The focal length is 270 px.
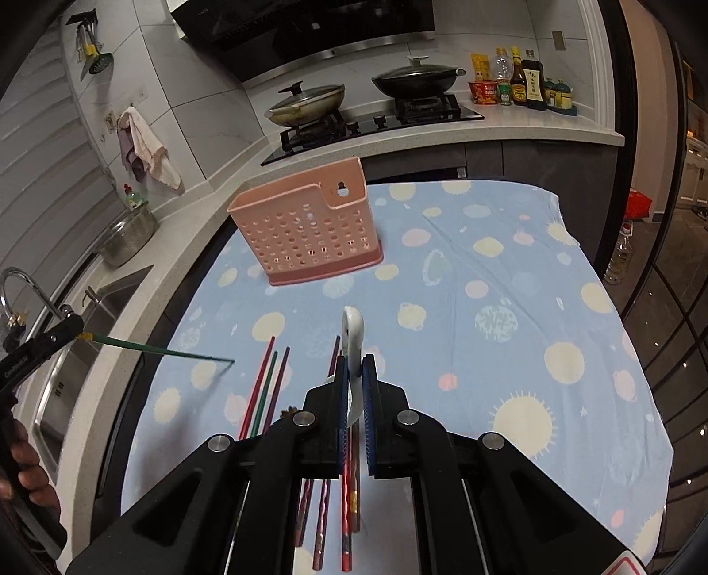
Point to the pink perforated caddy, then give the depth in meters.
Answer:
(310, 230), 0.350 meters

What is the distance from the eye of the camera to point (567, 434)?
170 mm

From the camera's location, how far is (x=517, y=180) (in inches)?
27.34

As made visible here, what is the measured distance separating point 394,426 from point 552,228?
438mm

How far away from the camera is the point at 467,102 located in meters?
0.90

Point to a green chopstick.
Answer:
(164,350)

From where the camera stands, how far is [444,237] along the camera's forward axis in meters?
0.40

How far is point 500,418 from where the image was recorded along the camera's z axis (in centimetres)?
20.7

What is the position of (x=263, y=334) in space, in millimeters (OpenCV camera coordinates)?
(-126, 50, 359)

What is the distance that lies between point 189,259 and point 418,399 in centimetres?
54.9

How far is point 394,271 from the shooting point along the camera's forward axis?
37.5cm

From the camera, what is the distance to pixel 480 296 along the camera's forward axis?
30.5 centimetres

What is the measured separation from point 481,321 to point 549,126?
747mm

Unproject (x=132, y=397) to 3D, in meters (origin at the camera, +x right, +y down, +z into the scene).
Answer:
(-0.385, 0.174, 0.333)

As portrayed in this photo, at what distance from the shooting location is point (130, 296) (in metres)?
0.48

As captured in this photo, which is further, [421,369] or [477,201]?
[477,201]

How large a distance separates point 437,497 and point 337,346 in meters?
0.27

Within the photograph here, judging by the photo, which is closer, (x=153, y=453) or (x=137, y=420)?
(x=153, y=453)
